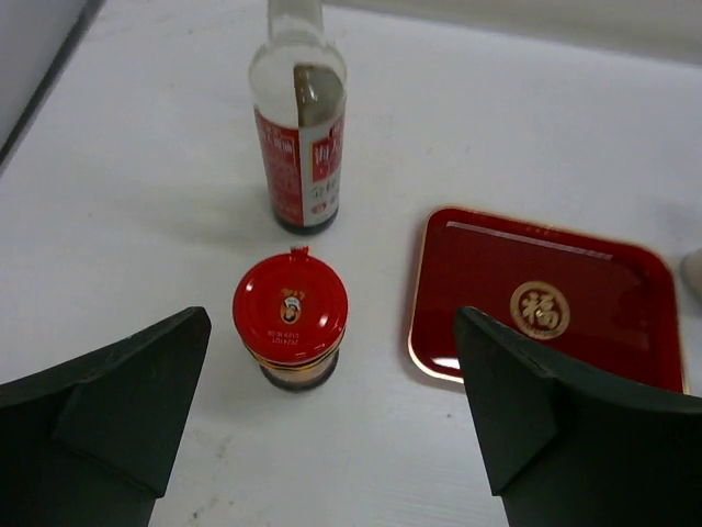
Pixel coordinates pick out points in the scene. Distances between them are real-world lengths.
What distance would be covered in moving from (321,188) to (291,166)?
0.130ft

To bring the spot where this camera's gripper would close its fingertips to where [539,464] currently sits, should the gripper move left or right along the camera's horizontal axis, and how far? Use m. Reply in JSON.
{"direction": "right", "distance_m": 0.044}

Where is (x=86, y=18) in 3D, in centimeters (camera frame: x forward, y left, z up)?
(52.6, 31.9, 31.2)

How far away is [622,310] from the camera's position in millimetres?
398

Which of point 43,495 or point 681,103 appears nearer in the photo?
point 43,495

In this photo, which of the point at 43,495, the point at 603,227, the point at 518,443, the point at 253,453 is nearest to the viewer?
the point at 43,495

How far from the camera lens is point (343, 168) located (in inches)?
17.59

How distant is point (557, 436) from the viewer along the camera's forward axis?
78 millimetres

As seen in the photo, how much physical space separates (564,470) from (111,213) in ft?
1.432

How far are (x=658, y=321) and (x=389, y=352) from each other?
253mm

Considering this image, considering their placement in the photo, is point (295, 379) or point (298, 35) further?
point (295, 379)

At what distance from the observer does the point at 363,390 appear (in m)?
0.359

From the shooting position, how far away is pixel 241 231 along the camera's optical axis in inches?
16.19

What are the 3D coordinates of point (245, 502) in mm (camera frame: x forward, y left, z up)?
(321, 74, -176)

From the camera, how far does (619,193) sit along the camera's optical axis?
0.455 metres

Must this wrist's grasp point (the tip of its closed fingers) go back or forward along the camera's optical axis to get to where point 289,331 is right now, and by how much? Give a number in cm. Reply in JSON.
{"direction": "forward", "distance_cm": 8.8}

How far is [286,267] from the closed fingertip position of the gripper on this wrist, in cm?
10.7

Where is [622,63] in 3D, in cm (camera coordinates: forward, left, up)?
(53.6, -35.5, 26.2)

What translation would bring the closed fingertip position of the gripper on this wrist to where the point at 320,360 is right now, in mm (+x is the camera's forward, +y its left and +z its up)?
(100, 8, -36)

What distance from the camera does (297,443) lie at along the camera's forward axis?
33.9cm

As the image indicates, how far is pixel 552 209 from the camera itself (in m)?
0.442

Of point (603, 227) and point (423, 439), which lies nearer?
point (423, 439)

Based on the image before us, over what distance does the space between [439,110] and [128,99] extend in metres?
0.348

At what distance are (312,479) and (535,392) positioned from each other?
286mm

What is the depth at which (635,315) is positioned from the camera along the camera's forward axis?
1.302ft

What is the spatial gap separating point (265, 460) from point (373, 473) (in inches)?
3.34

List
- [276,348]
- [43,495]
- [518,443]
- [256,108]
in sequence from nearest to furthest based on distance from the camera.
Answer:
[43,495] → [518,443] → [276,348] → [256,108]
